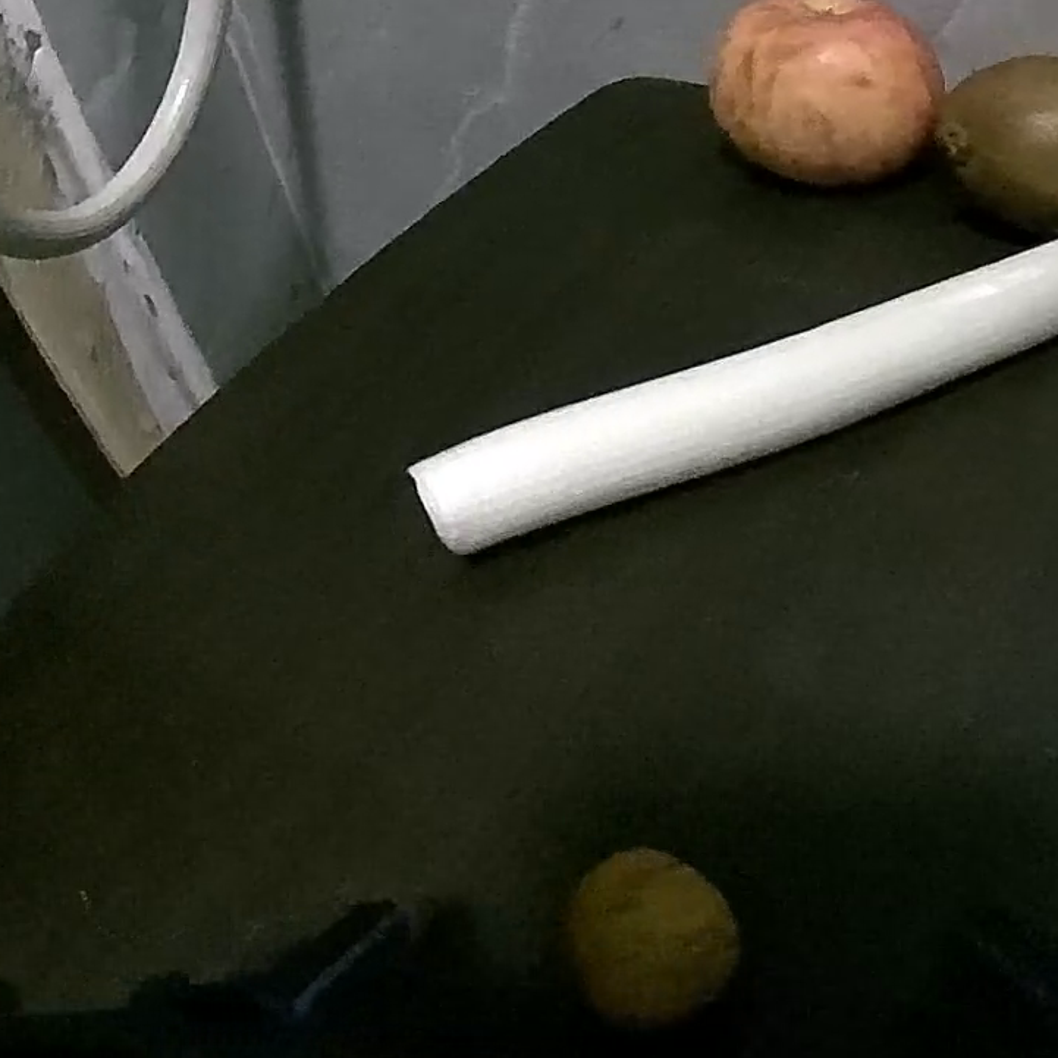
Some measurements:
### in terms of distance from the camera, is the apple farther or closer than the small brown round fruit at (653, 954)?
farther

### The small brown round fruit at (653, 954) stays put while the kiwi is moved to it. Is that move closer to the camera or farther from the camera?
closer

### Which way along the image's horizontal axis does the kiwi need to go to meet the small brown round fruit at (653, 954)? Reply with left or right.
left

